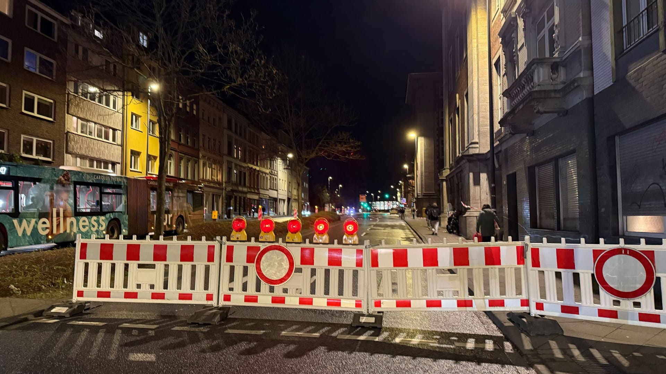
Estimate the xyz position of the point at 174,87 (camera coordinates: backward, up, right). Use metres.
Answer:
(-12.99, 3.15, -5.02)

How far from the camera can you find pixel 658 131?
7367 mm

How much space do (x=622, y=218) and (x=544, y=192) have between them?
4.59 meters

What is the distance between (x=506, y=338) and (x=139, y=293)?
532 centimetres

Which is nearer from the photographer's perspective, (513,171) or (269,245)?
(269,245)

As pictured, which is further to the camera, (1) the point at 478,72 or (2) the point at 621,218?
(1) the point at 478,72

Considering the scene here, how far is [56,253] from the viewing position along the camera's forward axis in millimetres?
8578

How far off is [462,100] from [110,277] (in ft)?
74.9

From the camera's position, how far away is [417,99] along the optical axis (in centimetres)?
5550

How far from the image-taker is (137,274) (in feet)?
20.9

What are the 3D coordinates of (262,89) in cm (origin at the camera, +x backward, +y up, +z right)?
(-1434, 342, -248)

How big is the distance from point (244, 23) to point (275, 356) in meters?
11.1

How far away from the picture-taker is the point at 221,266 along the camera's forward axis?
6.18 m

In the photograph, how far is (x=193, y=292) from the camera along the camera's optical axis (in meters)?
6.19

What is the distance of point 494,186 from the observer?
14.4m

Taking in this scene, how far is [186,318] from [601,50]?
1000 cm

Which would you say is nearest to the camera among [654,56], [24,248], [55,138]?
[654,56]

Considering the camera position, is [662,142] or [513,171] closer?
[662,142]

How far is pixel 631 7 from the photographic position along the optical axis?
8.18 metres

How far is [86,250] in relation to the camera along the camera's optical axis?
6.53m

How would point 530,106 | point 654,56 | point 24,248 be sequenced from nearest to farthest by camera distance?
point 654,56, point 530,106, point 24,248

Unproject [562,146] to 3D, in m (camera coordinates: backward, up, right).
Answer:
(-10.88, 1.07, 6.10)

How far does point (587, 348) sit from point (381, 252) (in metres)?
2.68
